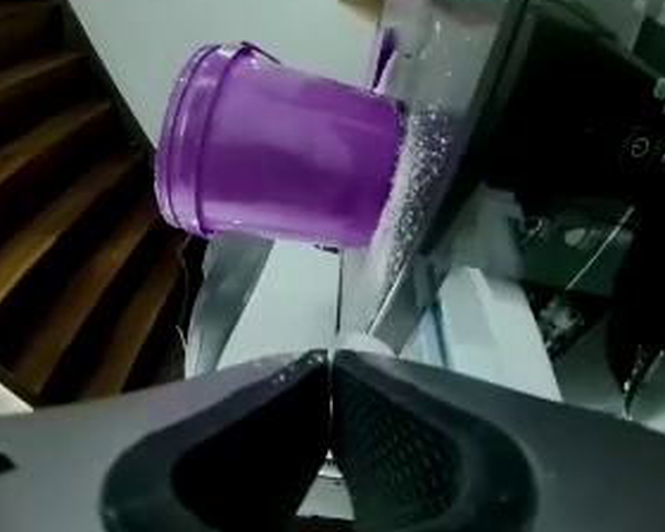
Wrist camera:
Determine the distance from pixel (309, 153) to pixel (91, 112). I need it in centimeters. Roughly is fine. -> around 161 cm
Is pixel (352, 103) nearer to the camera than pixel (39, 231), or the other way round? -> pixel (352, 103)
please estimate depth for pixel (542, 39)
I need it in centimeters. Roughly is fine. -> around 10 cm
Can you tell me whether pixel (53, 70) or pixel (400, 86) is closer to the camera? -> pixel (400, 86)
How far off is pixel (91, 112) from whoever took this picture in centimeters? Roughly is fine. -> around 131 cm
